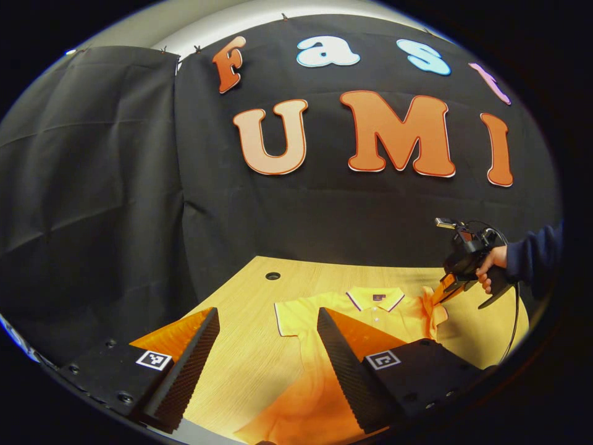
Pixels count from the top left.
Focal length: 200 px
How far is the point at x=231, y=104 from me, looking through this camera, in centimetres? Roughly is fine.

Around 67 centimetres

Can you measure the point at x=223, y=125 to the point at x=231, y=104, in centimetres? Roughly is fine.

Around 11 centimetres

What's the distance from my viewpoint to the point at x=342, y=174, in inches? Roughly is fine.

Around 25 inches

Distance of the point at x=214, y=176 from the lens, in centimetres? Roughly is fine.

Around 77 centimetres

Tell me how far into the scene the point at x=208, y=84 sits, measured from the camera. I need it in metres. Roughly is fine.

Around 0.65 metres

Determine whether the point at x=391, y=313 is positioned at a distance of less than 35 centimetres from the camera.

No

